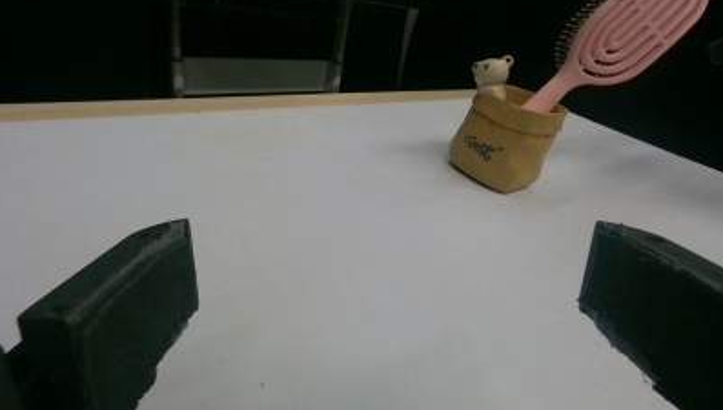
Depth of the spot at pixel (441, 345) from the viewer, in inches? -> 7.8 inches
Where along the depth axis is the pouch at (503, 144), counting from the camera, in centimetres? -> 33.7 centimetres
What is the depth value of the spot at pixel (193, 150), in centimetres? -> 32.0 centimetres
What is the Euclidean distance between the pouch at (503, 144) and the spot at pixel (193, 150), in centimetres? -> 25.8 centimetres
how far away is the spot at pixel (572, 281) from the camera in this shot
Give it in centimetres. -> 26.8 centimetres
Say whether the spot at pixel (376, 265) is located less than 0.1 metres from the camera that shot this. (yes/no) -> No
